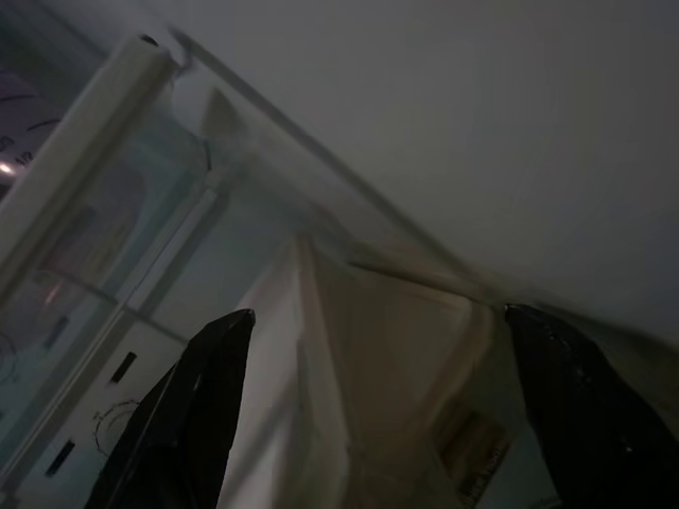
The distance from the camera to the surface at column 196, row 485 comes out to 2.8 in.
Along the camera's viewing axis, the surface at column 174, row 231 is 13.4 in out.
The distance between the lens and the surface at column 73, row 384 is 13.2 in.
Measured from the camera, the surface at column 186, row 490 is 2.7 in away.
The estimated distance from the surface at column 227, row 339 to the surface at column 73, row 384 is 12.6 in.
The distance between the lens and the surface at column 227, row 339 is 3.6 in.
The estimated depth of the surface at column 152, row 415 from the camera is 2.8 in.
